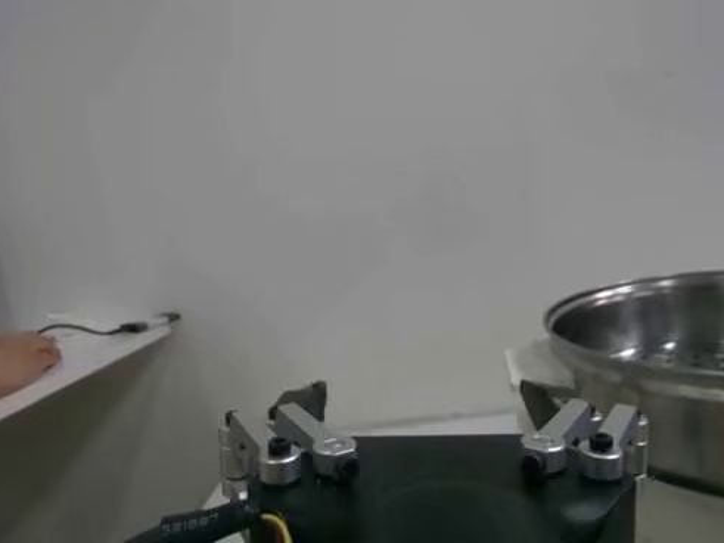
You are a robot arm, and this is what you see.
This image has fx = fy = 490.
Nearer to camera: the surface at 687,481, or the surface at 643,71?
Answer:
the surface at 687,481
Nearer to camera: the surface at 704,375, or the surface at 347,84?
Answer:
the surface at 704,375
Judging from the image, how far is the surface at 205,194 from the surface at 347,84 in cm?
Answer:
26.1 cm
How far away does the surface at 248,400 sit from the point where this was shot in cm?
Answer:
77.9 cm
